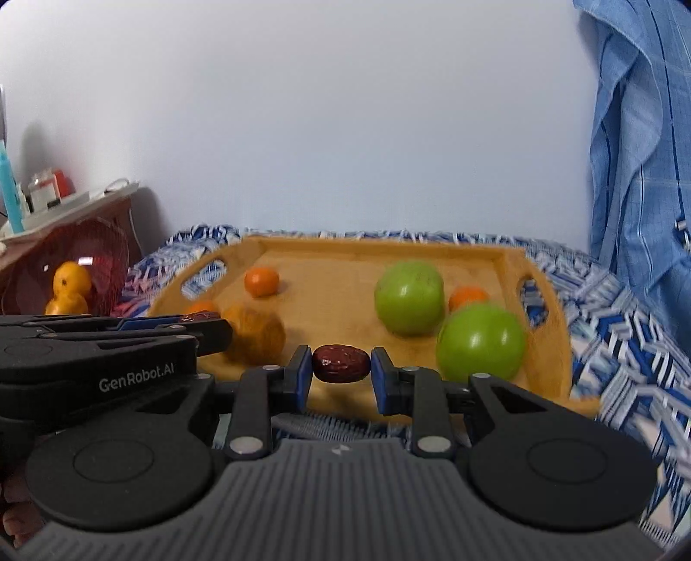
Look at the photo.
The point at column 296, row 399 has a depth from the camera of 9.2cm.
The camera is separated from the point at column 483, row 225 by 54.5cm.
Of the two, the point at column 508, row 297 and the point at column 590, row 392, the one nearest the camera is the point at column 590, row 392.
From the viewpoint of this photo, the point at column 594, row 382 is 18.5cm away.
